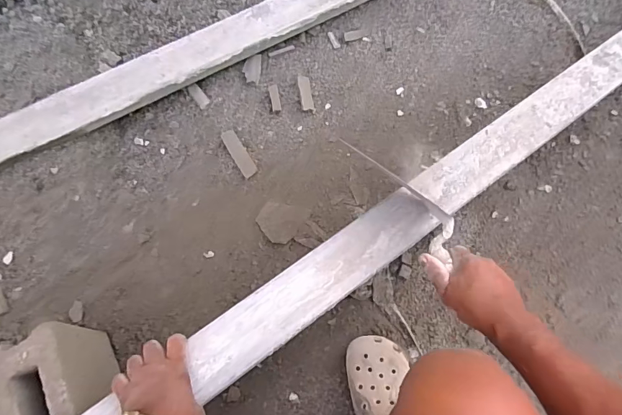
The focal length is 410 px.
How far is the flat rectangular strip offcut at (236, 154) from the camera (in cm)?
82.7
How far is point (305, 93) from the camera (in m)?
0.882
